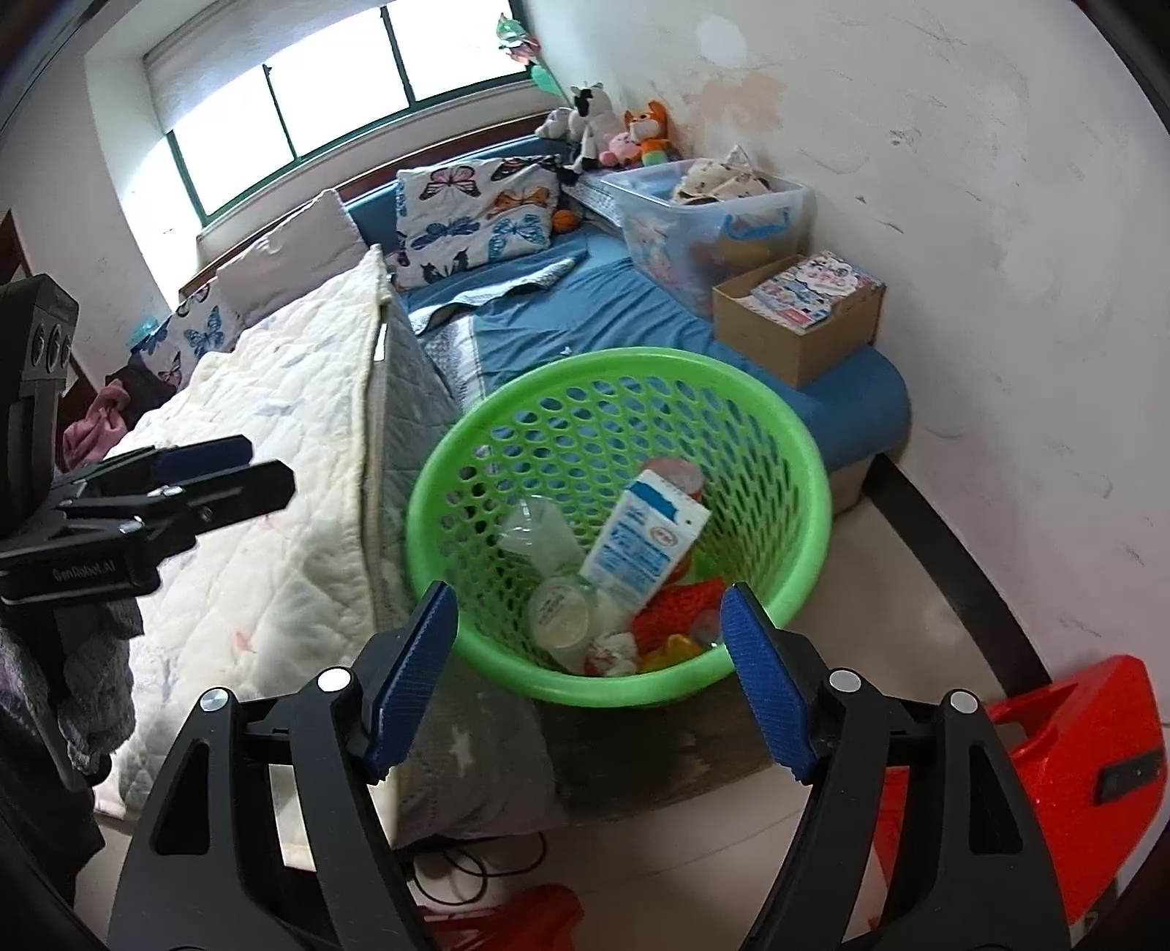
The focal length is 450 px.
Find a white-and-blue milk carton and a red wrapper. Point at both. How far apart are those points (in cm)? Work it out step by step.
White-and-blue milk carton: pixel (644, 542), depth: about 34.1 cm
Red wrapper: pixel (681, 608), depth: about 36.8 cm
Offset in the image plane: about 7.2 cm
Depth offset = 36.8 - 34.1 = 2.7 cm
Straight-line distance = sqrt(offset in the image plane^2 + depth offset^2) = sqrt(7.2^2 + 2.7^2) = 7.7 cm
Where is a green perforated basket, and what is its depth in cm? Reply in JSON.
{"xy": [622, 359], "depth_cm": 35.6}
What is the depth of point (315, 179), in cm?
161.1
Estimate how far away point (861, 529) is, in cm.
85.9
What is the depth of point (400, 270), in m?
1.398
